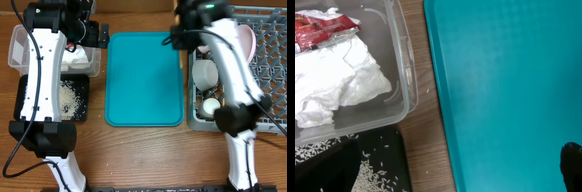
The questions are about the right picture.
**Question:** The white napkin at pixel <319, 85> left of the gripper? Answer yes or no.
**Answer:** Yes

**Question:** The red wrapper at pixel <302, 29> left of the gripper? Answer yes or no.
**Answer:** Yes

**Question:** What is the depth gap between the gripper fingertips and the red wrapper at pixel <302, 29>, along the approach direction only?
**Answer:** ~0.210 m

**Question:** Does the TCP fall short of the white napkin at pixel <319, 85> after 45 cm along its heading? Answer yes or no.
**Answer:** No

